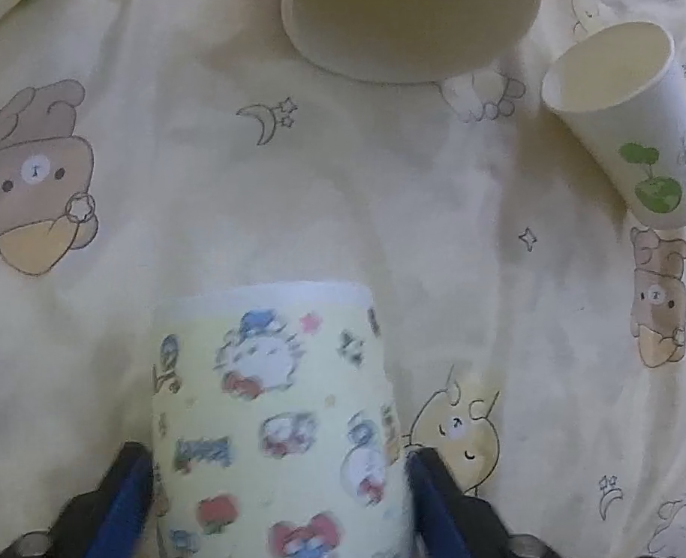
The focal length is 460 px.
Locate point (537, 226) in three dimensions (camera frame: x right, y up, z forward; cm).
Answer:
(8.2, 2.4, 18.3)

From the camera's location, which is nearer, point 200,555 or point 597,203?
point 200,555

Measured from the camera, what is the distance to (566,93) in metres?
0.17

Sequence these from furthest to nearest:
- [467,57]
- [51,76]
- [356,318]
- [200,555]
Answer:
[467,57], [51,76], [356,318], [200,555]

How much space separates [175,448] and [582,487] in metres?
0.17

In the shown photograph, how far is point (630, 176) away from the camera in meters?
0.17

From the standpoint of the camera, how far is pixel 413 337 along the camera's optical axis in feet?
0.51

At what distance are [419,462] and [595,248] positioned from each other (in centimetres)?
14.6

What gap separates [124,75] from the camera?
5.42 inches

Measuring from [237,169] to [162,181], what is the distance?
0.081ft

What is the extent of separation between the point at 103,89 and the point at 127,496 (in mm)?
130

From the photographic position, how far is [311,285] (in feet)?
0.31

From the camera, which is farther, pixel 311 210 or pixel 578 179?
pixel 578 179

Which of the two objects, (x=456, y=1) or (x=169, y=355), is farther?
(x=456, y=1)

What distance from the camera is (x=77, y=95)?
13.2cm

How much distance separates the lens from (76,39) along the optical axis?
13.4 centimetres

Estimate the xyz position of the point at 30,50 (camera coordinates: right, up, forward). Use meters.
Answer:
(-0.111, 0.090, 0.128)

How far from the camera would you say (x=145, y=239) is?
0.13 meters

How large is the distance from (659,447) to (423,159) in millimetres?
184

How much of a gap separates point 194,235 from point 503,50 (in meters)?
0.13

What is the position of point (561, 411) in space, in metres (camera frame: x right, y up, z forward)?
(0.093, -0.052, 0.172)

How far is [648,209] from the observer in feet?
0.60

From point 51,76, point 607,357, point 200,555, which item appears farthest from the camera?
point 607,357
